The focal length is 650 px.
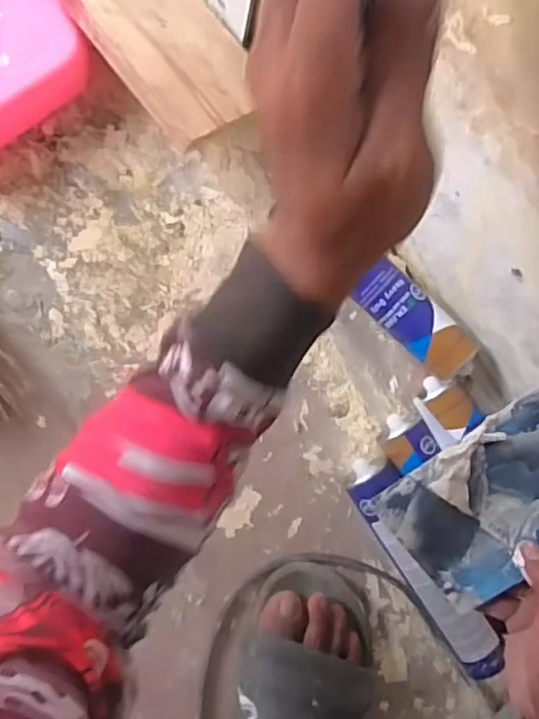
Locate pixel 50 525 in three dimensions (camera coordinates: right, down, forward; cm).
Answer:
(-10.4, 7.9, 31.1)

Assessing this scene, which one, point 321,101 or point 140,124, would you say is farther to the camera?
point 140,124

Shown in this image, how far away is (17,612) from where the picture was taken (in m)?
0.282

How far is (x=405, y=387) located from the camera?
23.75 inches

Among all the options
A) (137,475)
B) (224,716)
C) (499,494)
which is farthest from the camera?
(224,716)

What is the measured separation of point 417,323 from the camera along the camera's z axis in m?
0.556

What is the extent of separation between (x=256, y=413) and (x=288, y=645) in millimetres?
312

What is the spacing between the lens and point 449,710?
0.599m

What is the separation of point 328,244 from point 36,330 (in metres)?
0.390

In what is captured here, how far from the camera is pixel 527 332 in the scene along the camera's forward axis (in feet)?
1.623

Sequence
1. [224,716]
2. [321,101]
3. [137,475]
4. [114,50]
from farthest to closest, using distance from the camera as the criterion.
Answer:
[224,716], [114,50], [137,475], [321,101]

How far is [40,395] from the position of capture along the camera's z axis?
1.863ft

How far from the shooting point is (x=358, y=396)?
600 mm

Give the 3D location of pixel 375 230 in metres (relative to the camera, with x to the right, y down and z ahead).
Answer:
(0.040, -0.048, 0.247)

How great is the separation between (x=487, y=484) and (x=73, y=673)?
0.968ft

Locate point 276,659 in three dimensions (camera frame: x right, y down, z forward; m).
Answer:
(0.006, 0.253, 0.538)

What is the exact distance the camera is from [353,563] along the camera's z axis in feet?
1.942

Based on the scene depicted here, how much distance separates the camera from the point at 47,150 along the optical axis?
57.6 centimetres

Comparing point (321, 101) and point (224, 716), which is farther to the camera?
point (224, 716)

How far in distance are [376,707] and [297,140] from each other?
55.0 centimetres

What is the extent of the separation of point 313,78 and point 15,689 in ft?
0.802

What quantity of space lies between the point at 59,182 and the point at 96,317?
11.9 cm

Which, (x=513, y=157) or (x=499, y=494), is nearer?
(x=513, y=157)
